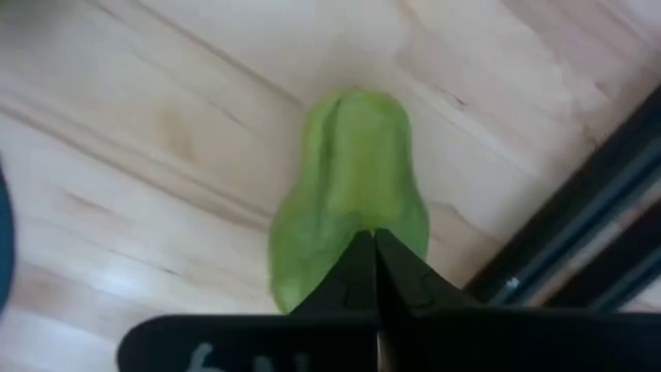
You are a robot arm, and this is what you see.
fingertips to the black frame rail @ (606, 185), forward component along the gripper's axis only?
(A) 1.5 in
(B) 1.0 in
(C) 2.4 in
C
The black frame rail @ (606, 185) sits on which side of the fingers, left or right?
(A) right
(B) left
A
